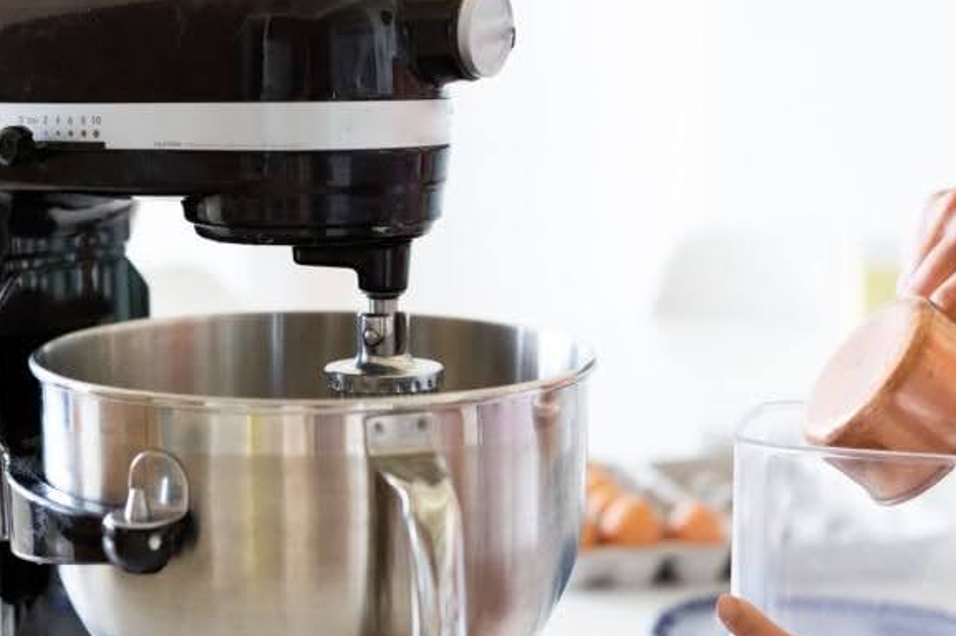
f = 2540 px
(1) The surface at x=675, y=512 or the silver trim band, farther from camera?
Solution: the surface at x=675, y=512
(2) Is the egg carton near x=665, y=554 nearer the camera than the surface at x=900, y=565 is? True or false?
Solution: false
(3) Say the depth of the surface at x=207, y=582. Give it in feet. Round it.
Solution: around 4ft
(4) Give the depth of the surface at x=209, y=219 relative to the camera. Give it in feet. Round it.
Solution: around 4ft
